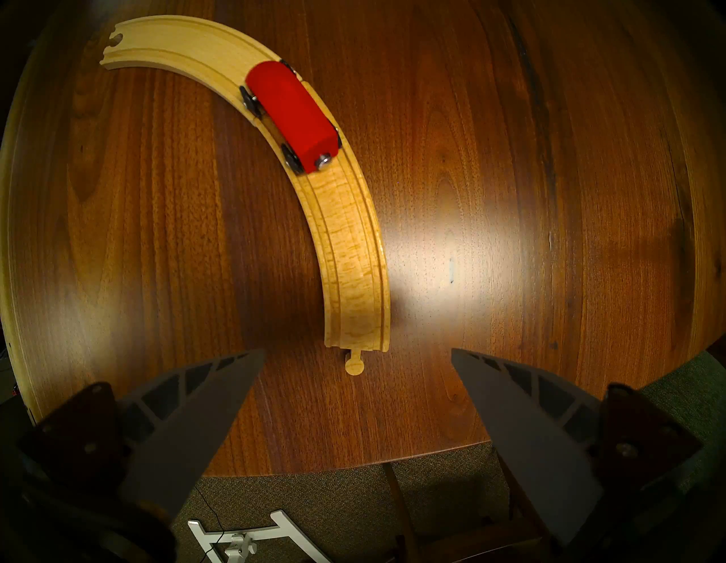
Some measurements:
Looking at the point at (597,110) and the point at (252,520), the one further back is the point at (252,520).
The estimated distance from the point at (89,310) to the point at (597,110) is 41.1 cm.
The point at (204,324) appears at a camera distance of 17.3 cm.
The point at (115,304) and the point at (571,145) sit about 34.2 cm from each other.
